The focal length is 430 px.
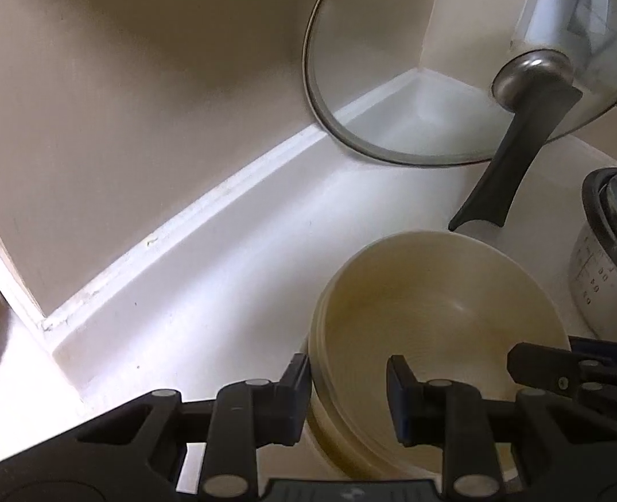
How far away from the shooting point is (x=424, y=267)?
0.649 feet

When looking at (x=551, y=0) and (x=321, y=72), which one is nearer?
(x=321, y=72)

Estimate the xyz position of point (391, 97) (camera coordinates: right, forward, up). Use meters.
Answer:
(0.085, 0.422, 0.161)

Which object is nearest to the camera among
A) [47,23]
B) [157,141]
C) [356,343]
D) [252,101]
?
[47,23]

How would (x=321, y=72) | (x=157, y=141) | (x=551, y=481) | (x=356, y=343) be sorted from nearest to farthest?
(x=551, y=481), (x=356, y=343), (x=157, y=141), (x=321, y=72)

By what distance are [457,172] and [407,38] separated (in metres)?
0.15

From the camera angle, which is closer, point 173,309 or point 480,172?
point 173,309

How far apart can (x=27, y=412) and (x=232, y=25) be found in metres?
0.26

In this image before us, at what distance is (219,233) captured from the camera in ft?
0.92

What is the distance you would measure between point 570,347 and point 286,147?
24.1 centimetres

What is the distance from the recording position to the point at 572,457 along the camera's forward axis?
0.06 metres

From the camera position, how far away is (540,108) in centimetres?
25.3

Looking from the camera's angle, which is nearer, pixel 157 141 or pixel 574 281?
pixel 157 141

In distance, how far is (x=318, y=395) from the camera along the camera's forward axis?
5.51 inches

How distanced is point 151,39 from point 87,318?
0.476 feet

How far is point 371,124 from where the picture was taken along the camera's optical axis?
0.39m

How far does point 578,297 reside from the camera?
0.30 metres

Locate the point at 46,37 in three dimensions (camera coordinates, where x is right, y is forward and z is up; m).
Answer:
(-0.104, 0.127, 0.082)

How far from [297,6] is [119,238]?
7.02 inches

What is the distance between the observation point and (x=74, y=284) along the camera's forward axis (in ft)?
0.68

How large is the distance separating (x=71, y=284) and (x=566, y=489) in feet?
0.75

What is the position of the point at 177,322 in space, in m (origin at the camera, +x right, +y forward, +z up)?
(-0.087, 0.270, -0.046)

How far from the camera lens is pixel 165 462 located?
7.5cm
